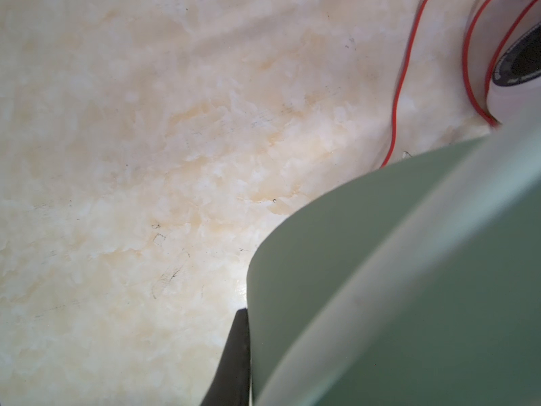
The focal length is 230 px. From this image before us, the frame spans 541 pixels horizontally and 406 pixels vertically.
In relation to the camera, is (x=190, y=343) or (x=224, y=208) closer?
(x=224, y=208)

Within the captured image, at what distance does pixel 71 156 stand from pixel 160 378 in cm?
27.9

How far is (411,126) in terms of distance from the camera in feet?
0.809

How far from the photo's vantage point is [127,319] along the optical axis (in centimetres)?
27.5

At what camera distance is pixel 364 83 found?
0.792 ft

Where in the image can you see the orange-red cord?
[395,105]

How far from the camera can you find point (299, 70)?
239 millimetres

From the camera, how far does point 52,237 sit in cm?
26.2

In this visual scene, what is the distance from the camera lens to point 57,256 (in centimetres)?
26.5

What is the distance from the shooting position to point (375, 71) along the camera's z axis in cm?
24.0

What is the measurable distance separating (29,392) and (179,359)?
0.709 feet

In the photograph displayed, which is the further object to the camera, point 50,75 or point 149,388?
point 149,388

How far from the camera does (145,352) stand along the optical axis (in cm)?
28.1

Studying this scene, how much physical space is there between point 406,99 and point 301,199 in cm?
14.4

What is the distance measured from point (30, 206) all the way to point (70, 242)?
2.56 inches

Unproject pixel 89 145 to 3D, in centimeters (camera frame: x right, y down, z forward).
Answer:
(-21.4, -6.3, 24.8)

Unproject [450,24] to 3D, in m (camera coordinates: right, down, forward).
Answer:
(0.178, -0.166, 0.234)
